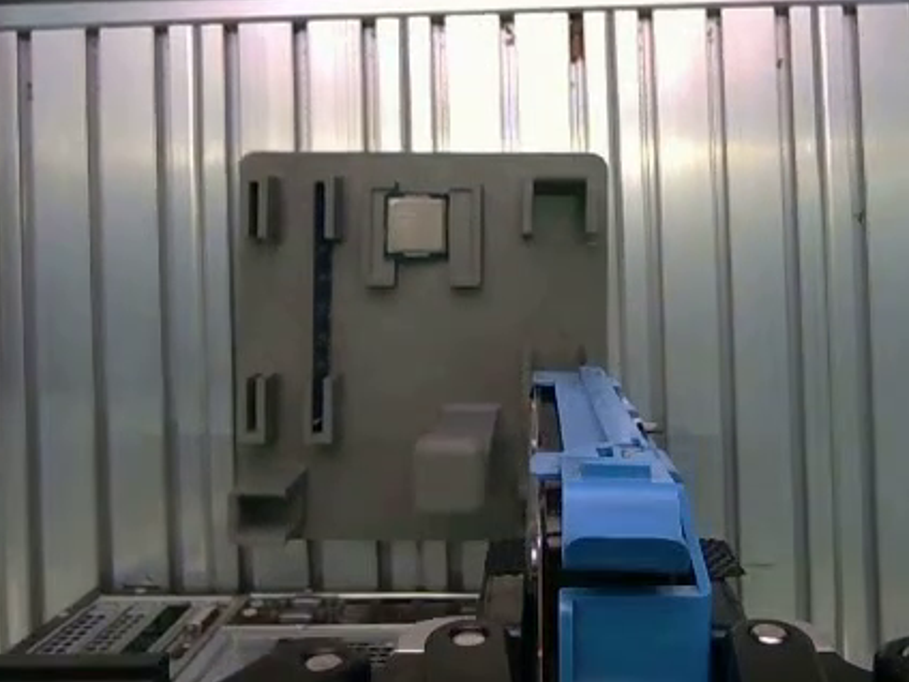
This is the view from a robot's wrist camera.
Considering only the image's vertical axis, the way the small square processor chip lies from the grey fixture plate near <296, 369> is up.
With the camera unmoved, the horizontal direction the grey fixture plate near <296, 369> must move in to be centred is right.
